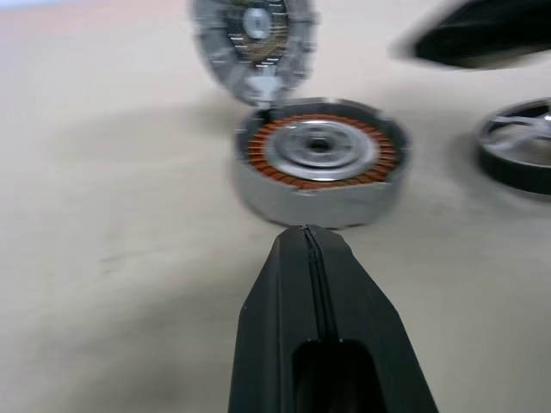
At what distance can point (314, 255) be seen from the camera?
7.6 cm

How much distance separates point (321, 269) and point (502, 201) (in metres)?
0.15

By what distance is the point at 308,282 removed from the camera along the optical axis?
0.225 ft

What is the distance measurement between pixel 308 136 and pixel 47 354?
0.15m

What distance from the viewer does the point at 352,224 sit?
16.7 centimetres

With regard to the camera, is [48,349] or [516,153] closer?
[48,349]

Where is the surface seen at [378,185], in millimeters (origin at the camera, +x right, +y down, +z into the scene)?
(45, -10, 148)

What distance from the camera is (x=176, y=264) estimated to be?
0.15 metres

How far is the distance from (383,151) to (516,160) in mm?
68

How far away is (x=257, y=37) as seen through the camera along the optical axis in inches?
7.62

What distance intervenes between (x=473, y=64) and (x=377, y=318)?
146mm

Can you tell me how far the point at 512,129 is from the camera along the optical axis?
0.664 feet

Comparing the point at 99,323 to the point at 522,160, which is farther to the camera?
the point at 522,160

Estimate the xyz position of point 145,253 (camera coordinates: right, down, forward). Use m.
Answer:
(-0.059, 0.021, 0.155)

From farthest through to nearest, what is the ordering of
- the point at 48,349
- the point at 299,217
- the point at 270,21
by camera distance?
1. the point at 270,21
2. the point at 299,217
3. the point at 48,349

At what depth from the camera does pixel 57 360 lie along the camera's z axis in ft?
0.39

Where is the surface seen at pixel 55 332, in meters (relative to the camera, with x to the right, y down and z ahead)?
(-0.084, 0.048, 0.128)

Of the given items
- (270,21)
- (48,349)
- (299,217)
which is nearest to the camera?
(48,349)

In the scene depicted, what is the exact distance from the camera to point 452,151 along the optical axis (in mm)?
209

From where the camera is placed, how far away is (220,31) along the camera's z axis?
0.569 feet

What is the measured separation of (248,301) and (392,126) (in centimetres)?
15.0

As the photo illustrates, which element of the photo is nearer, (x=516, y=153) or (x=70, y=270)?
(x=70, y=270)
